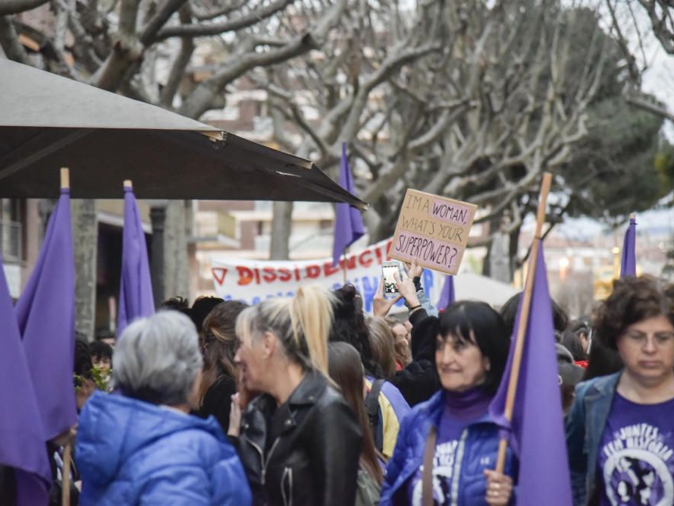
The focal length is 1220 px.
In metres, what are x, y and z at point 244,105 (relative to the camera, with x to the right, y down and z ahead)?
(-4.85, -7.75, 63.90)

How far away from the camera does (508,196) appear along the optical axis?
2885 cm

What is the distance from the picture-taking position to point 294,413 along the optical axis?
13.5 feet

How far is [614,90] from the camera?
38792 mm

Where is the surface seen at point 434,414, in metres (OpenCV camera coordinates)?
(0.34, 0.57, 4.28)

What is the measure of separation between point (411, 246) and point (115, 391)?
312cm

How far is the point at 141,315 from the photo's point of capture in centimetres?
531

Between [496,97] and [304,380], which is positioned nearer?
[304,380]

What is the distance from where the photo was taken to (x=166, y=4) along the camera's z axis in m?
10.3

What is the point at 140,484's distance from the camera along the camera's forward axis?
3695 millimetres

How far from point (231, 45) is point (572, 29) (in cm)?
757

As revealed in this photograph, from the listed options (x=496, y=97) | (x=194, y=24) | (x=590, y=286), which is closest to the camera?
(x=194, y=24)

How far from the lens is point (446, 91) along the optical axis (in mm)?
26643

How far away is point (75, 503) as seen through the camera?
5335mm

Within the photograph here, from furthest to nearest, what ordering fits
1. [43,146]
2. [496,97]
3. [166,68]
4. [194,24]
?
[166,68]
[496,97]
[194,24]
[43,146]

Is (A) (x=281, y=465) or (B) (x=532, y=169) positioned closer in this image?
(A) (x=281, y=465)

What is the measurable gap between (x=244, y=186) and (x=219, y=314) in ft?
7.88

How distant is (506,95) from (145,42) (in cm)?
1579

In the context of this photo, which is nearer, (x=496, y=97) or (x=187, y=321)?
(x=187, y=321)

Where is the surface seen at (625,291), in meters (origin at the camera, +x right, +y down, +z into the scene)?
(1.00, 0.13, 4.22)

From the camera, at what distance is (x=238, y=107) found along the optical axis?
6735cm

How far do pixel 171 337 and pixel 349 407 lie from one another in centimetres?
70

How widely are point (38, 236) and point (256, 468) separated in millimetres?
22271
